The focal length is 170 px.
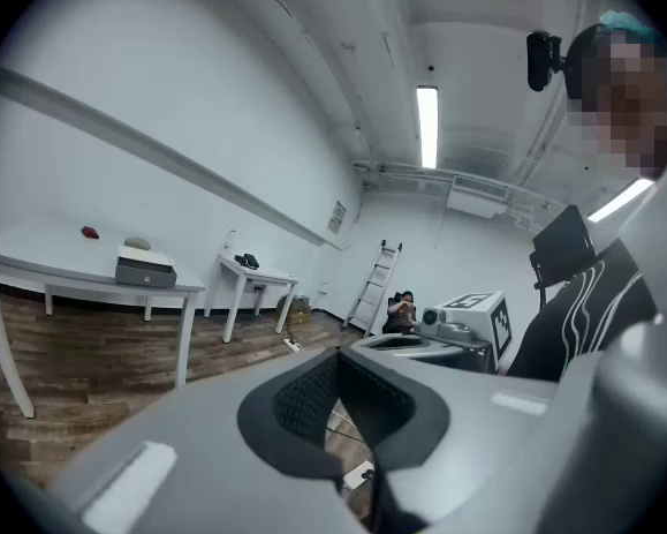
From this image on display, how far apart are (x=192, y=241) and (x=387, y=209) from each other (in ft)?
11.071

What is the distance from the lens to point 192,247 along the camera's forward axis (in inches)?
55.87

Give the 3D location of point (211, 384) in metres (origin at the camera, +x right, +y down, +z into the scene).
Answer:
(-0.054, 0.051, 0.059)

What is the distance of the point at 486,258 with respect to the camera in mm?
2484

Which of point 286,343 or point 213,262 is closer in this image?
point 213,262

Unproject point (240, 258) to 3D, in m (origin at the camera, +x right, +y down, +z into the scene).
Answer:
(-0.959, -0.082, 1.675)

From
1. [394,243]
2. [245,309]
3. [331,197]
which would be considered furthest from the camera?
[394,243]

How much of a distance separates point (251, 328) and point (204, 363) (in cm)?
87.2

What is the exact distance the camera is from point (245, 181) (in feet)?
5.024

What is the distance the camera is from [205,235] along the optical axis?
1.494 meters

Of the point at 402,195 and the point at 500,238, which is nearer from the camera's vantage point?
the point at 500,238

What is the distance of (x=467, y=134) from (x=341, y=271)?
10.458ft

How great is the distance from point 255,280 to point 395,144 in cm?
272.9

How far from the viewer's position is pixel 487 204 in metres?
2.173

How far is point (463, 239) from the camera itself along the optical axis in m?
2.728

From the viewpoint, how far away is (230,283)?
1888mm

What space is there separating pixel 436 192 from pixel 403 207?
72.6 cm

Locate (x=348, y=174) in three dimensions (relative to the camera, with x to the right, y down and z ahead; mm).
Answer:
(266, -1709, 2982)

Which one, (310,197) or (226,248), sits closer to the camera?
(226,248)

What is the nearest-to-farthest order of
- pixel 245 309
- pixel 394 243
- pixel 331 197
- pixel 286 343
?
pixel 286 343 → pixel 245 309 → pixel 331 197 → pixel 394 243

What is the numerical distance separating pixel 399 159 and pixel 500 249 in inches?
96.40

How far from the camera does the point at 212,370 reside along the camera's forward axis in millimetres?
1062

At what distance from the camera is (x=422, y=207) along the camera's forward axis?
10.370 feet
